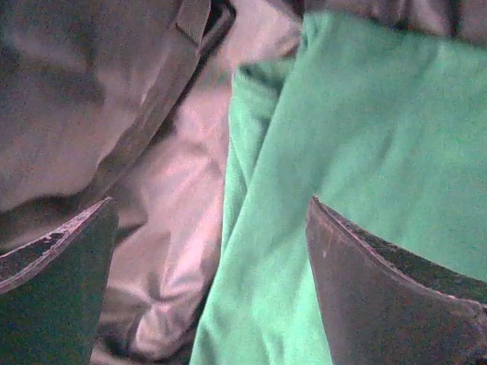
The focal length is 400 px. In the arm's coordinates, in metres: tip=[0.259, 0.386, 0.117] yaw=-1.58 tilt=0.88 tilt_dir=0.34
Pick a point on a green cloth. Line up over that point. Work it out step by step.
Green cloth: at (418, 173)
Where the gripper would land: (251, 189)
Gap right in the image ≈ 0.077 m
Gap up in the image ≈ 0.010 m
Image right, in the arm's axes = (cos(yaw), sin(yaw)) = (cos(-1.58), sin(-1.58)) = (-0.009, -1.000)
Image up, in the arm's axes = (-sin(yaw), cos(yaw)) = (1.000, -0.009)
Move = gap right * image right + gap up * image up = 0.077 * (-0.009, -1.000) + 0.010 * (1.000, -0.009) = (0.009, -0.077) m
Target = tip + move = (0.259, 0.386) + (0.009, -0.077) = (0.268, 0.309) m
Length of the move = sqrt(0.009^2 + (-0.077)^2) = 0.078 m
Lined up to begin with (within 0.02 m)? 0.078 >= 0.02, so no
